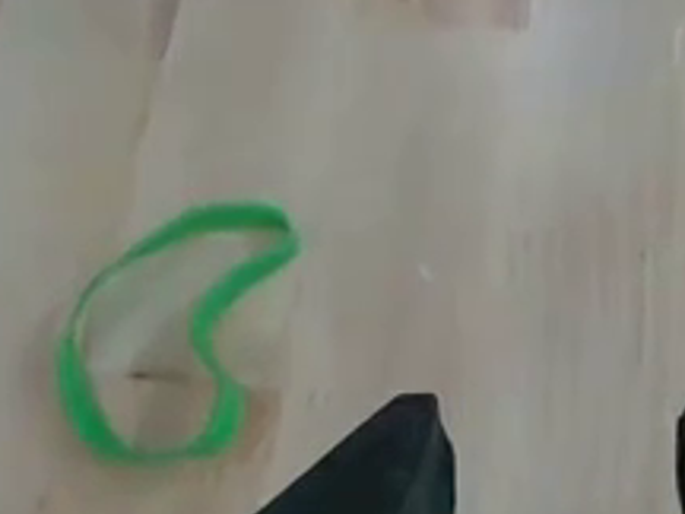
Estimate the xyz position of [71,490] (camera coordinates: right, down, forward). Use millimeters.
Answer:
(-53, 47, 215)

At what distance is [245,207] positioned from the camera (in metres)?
0.235

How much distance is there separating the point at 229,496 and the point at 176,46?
11.2 cm

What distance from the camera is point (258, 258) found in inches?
9.03

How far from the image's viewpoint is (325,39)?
0.252 meters

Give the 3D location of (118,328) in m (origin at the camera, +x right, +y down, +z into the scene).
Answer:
(-0.047, 0.015, 0.228)

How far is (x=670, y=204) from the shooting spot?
0.218 metres

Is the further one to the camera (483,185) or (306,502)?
(483,185)

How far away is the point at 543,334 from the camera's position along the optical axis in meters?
0.210

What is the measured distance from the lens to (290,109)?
9.64 inches

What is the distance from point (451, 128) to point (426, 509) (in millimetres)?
157

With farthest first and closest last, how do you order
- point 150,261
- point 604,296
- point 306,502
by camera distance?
1. point 150,261
2. point 604,296
3. point 306,502

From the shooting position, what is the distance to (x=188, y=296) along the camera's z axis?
0.228m

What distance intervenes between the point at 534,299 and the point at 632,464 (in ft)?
0.131

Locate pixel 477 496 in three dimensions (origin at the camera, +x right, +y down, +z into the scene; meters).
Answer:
(0.027, 0.047, 0.199)

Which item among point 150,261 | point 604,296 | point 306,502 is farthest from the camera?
point 150,261

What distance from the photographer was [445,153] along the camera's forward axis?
0.763 feet

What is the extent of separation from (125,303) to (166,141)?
0.133ft

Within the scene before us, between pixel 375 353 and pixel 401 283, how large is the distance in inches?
0.64

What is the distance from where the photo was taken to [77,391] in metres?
0.222

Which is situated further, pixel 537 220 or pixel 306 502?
pixel 537 220

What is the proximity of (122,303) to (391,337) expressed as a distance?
2.34 inches

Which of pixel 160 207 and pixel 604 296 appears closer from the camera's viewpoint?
pixel 604 296
